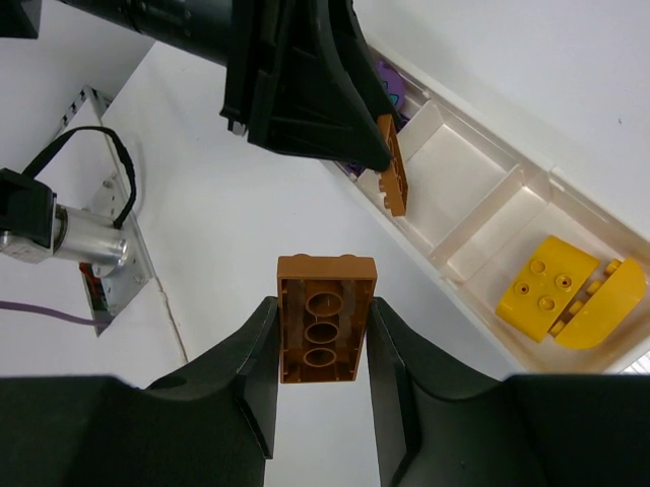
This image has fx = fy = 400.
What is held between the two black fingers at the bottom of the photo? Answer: A brown toy brick
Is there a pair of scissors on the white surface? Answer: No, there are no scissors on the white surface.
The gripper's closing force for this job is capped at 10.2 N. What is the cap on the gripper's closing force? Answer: The closing force is capped at 10.2 N.
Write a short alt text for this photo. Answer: Two black grippers each hold a brown toy brick beside a divided tray on a white surface.
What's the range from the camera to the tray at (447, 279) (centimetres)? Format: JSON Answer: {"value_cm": 25.7}
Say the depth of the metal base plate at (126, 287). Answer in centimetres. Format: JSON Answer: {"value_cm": 50.9}
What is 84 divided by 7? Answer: 12
